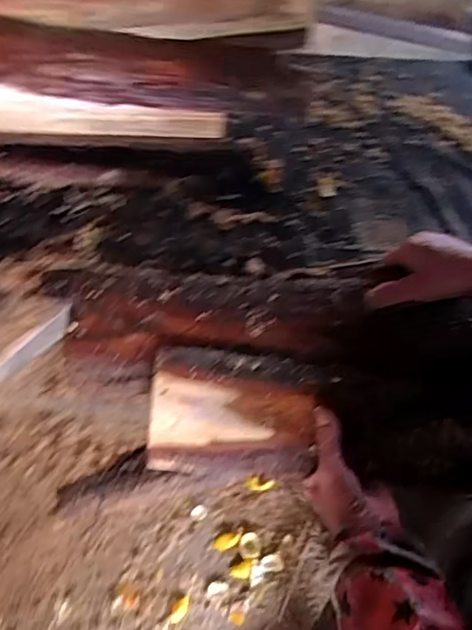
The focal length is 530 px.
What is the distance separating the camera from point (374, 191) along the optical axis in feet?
2.80

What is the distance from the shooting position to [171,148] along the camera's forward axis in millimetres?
871

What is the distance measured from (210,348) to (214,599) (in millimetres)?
910

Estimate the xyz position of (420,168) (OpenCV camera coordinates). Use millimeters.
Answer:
(295, -235, 862)

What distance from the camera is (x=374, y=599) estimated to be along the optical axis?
0.42 metres

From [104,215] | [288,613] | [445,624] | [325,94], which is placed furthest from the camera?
[288,613]

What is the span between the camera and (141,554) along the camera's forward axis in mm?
1264

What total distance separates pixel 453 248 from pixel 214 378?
0.29 m

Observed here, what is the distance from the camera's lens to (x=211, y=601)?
1.23 metres

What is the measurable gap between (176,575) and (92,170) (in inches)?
37.17

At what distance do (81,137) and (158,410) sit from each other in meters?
0.51

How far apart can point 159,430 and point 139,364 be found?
0.08 m

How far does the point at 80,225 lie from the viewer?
0.80 m

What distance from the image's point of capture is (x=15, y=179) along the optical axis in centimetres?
83.5

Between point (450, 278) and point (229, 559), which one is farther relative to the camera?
point (229, 559)

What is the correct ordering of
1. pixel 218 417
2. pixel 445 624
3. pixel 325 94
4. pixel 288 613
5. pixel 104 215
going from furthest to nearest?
pixel 288 613
pixel 325 94
pixel 104 215
pixel 218 417
pixel 445 624

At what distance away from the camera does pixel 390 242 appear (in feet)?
2.60

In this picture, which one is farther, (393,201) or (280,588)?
(280,588)

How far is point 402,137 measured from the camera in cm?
90.7

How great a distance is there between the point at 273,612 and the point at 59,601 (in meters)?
0.49

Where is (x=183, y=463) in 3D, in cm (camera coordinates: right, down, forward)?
(-5.4, 15.3, 54.4)

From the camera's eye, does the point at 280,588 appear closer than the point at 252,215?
No

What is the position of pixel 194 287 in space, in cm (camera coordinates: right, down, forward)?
(-4.8, -3.2, 60.7)
